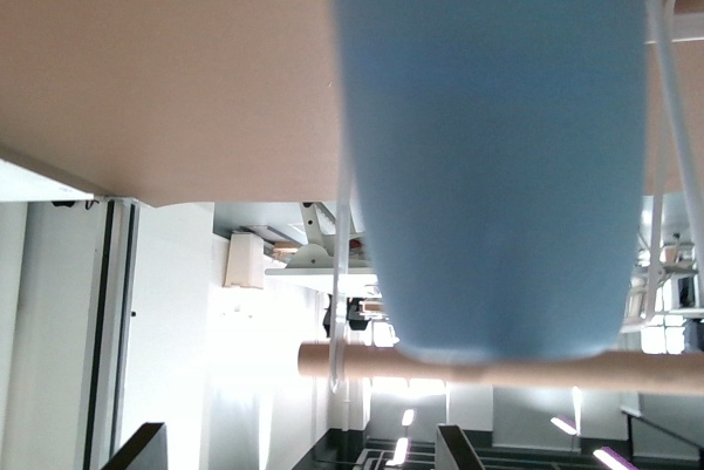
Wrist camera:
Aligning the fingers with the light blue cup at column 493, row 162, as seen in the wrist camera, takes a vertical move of 9cm up.
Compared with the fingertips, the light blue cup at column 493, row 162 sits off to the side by 6cm right.
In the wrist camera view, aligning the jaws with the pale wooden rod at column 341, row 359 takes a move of 1cm right and 3cm up.
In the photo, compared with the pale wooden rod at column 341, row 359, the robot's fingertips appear lower.
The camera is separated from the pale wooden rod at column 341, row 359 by 16cm.
